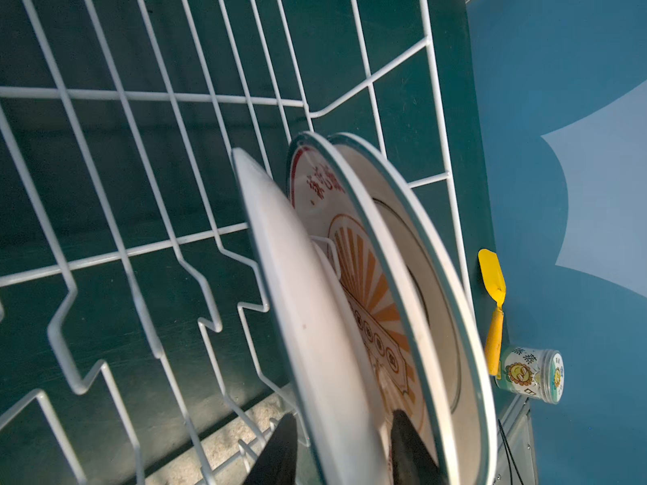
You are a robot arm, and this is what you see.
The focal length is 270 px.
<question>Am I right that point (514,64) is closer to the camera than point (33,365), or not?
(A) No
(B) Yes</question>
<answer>A</answer>
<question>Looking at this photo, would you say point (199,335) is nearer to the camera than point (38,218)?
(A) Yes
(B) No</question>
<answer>B</answer>
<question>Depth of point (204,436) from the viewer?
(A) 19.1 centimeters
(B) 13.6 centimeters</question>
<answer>A</answer>
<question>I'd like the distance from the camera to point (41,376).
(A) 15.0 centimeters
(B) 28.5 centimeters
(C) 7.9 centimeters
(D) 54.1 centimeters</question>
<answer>A</answer>
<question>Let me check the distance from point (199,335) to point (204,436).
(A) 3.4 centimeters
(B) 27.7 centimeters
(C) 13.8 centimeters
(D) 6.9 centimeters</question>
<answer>D</answer>
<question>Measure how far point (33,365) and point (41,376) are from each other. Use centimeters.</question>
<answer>0.7 centimeters</answer>
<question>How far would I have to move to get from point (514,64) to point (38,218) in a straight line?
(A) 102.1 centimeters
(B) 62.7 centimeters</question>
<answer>B</answer>
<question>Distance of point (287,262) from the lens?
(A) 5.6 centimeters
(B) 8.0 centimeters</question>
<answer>B</answer>
